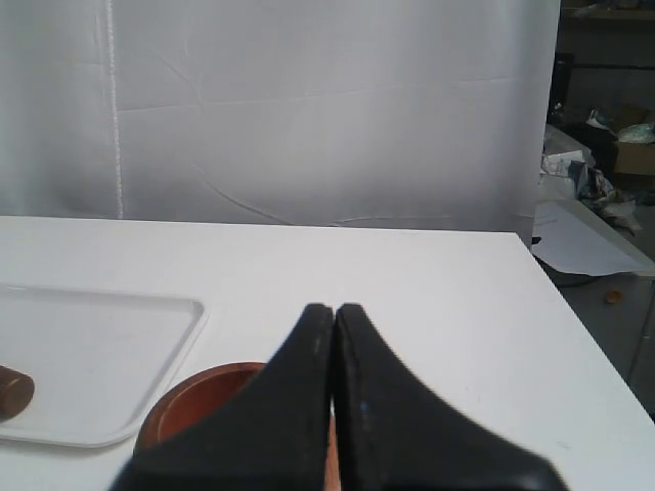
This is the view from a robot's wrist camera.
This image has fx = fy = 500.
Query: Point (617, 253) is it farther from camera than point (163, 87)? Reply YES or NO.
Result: YES
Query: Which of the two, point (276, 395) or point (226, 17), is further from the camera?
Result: point (226, 17)
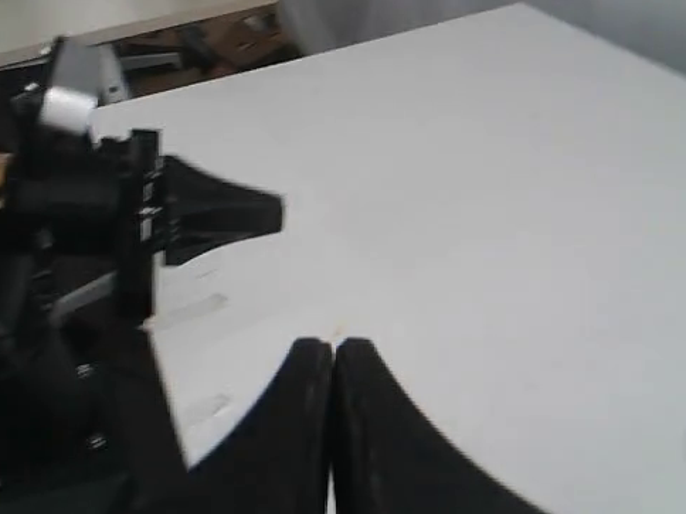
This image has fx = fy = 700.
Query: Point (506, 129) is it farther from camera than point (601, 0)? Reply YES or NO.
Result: NO
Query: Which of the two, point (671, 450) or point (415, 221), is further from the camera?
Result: point (415, 221)
